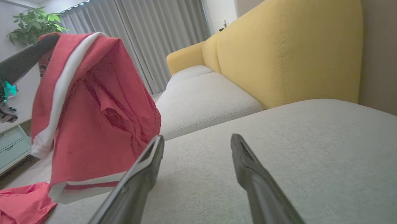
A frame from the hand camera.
### Can you see whether point 343,173 or point 156,77 is farther from the camera?
That's point 156,77.

### depth of point 70,180
[millimetres] Roughly is fine.
Maybe 170 mm.

### Find the distance between point 336,129 and the camera. [millimetres] Roughly is fine.
Maybe 299 mm.

### Please determine how far apart point 70,180 and point 336,129 are. [millimetres] Roughly is fine.
About 416 mm, straight-line.

